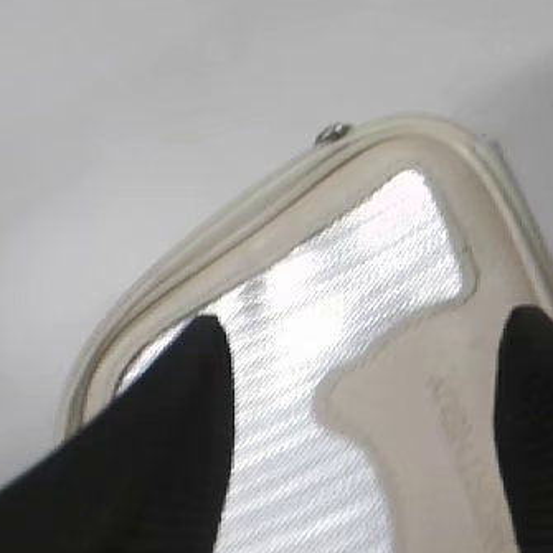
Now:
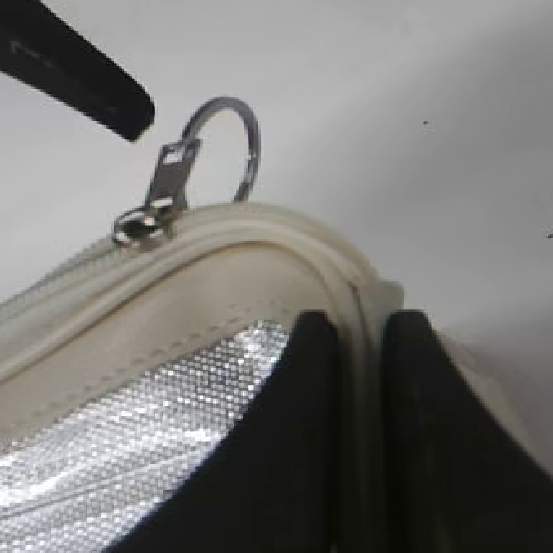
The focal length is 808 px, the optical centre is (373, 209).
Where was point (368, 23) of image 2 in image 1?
[454, 79]
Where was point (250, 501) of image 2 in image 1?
on the gripper
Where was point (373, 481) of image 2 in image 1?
moved
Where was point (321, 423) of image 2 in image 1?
on the gripper
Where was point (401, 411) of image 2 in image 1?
on the gripper
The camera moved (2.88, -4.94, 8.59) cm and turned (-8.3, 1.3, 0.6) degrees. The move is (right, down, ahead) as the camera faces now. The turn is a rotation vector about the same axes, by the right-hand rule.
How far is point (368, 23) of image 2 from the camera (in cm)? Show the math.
Match in image 1: (454, 79)
Lens distortion: small
Without the rotation = (454, 79) rotated by (8.3, -1.3, -0.6) degrees = (436, -45)
Parallax in x = 436 - 368 = 68 px
Pixels from centre = 436 - 373 = 63 px
Depth = (focal length · move right - pixels from centre · move ahead) / parallax = (808 · 2.88 - 63 · 8.59) / 68 = (2327.04 - 541.17) / 68 = 1785.87 / 68 = 26.3 cm
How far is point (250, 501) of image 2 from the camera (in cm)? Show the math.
Match in image 1: it moves with the camera, so can't triangulate
Depth ≈ 7.3 cm
